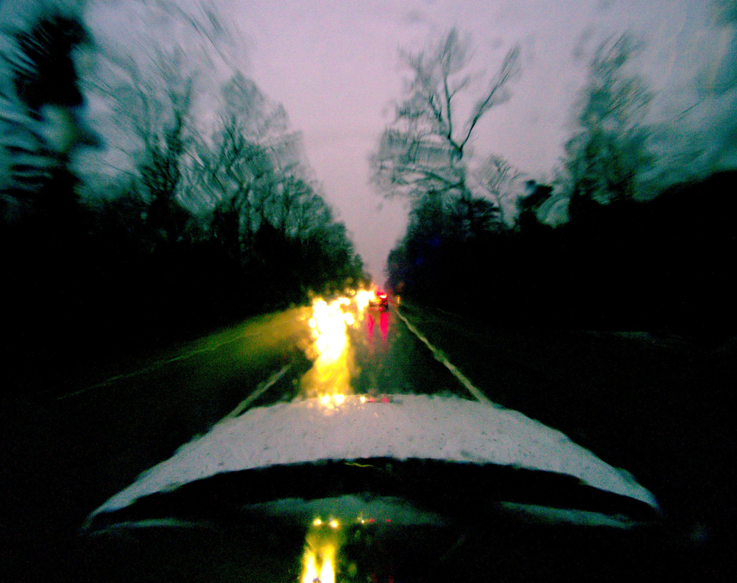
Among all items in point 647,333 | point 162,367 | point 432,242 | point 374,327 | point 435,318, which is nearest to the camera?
point 162,367

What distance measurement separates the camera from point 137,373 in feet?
19.3

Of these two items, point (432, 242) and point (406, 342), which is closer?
point (406, 342)

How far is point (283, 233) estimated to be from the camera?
39.5 metres

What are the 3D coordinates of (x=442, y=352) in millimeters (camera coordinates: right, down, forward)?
(1639, 1467, 6588)

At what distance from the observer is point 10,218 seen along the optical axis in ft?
51.2

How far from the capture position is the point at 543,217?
17944 mm

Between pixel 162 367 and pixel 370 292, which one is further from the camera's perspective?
pixel 370 292

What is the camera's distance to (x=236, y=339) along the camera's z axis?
10.2 m

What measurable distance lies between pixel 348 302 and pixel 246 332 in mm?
11702

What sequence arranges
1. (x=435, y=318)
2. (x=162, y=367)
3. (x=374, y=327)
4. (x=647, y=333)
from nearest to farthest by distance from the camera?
(x=162, y=367), (x=647, y=333), (x=435, y=318), (x=374, y=327)

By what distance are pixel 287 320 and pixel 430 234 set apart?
1880 cm

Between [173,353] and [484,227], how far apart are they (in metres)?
22.4

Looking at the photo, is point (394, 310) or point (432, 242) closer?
point (394, 310)

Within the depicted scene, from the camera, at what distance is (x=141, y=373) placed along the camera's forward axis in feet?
19.5

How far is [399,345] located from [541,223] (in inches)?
537

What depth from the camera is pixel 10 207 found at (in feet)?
51.2

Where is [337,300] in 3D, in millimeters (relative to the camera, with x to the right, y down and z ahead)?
(-3043, 851, 23372)

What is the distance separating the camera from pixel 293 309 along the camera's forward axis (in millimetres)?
32907

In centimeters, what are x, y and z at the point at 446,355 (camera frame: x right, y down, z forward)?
(169, 150, 638)

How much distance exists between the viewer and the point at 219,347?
882 centimetres

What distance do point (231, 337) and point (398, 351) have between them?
7410 millimetres

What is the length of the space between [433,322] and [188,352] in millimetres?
10146
